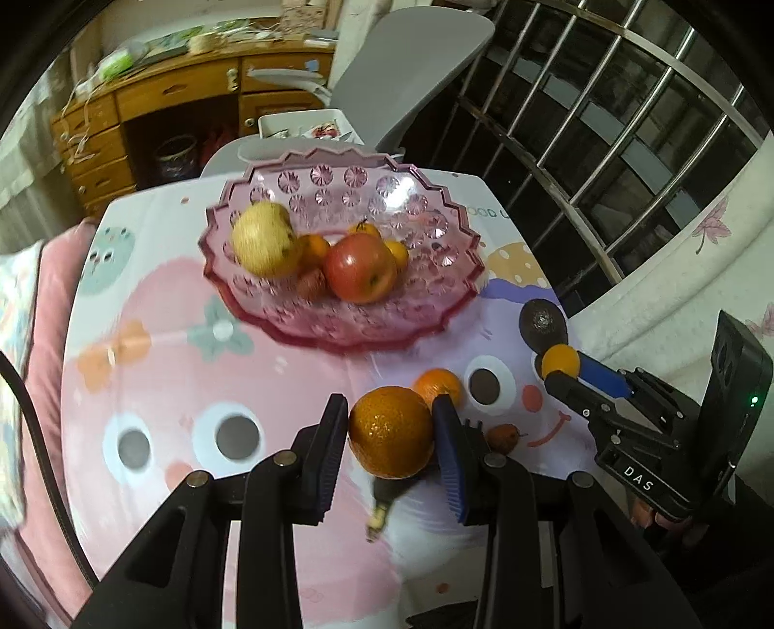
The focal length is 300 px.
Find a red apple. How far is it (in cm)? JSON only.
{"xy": [361, 271], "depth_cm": 25.9}
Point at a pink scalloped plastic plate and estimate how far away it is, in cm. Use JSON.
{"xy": [329, 190], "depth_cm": 33.8}
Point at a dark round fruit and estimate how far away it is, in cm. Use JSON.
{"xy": [541, 320], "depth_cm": 30.5}
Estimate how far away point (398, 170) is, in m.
0.337
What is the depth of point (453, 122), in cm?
68.5
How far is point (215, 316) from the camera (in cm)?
26.3
